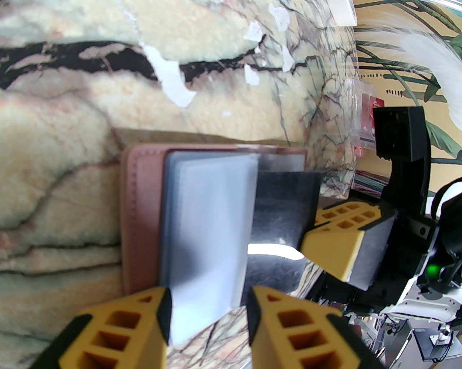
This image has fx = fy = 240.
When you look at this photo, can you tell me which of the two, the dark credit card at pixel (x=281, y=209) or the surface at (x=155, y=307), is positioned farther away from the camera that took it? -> The dark credit card at pixel (x=281, y=209).
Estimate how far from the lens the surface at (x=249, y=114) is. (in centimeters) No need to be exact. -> 13 centimeters.
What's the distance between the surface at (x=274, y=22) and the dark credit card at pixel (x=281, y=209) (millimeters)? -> 128 millimeters.
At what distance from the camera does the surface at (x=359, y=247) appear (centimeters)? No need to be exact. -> 12 centimeters.
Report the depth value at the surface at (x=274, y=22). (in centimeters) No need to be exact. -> 14 centimeters.
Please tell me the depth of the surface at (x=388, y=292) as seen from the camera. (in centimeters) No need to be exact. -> 12 centimeters.
